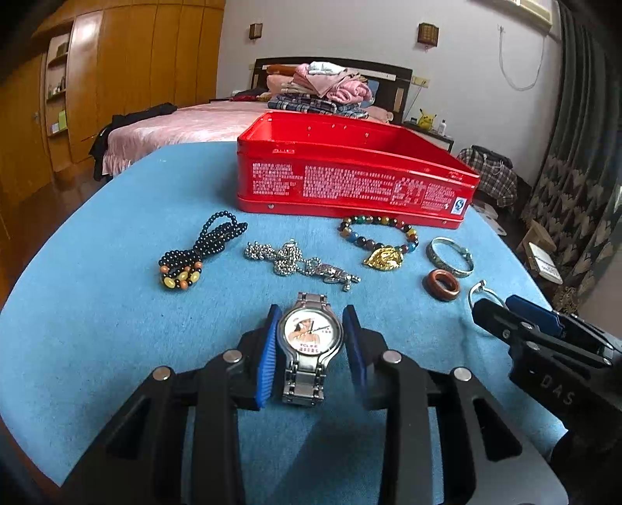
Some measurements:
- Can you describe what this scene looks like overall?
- A round blue surface in a bedroom holds several pieces of jewelry and an open red container, with black gripper jaws reaching in from the bottom of the view. Behind it are a bed with a pile of folded fabric, wooden cabinets on the left and a dark patterned curtain on the right.
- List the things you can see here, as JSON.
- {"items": ["red container", "wristwatch", "black beaded jewelry", "silver-coloured chain", "multicoloured beaded bracelet with a gold-coloured charm", "bangle", "brown ring", "black gripper jaws", "round blue surface", "bed", "pile of folded fabric", "wooden cabinets", "curtain", "wall lights"]}
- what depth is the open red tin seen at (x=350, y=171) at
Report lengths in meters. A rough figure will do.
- 0.19 m.
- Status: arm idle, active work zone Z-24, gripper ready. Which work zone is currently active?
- The active work zone is Z-24.
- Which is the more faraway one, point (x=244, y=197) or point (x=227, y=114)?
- Point (x=227, y=114).
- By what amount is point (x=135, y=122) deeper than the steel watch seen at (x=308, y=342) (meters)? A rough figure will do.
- 1.00 m.
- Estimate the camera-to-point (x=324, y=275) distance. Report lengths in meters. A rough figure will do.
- 0.16 m.
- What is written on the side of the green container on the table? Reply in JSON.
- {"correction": "The container is red, not green", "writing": "Small white print that is too fine to read clearly"}
